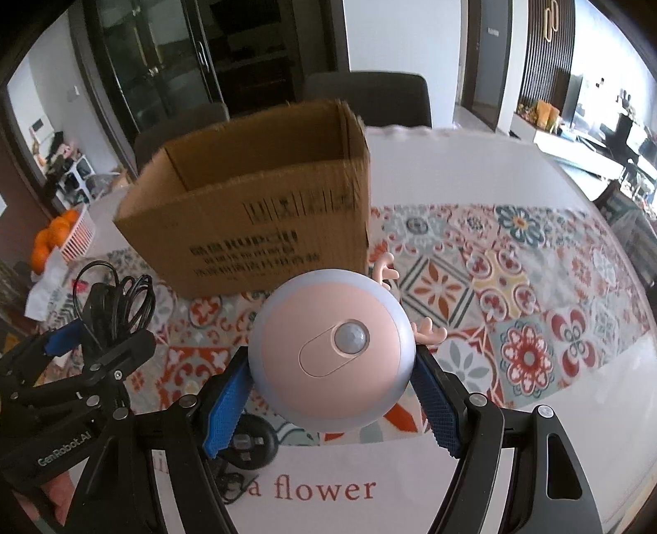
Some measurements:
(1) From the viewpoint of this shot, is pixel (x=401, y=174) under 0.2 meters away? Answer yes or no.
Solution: no
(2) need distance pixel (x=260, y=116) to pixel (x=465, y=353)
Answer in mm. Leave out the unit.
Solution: 336
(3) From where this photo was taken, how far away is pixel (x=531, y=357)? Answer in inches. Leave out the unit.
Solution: 7.8
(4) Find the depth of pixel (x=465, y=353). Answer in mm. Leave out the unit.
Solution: 217
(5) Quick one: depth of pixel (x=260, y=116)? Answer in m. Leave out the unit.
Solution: 0.249
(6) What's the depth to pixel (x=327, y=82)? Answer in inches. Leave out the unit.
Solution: 23.3
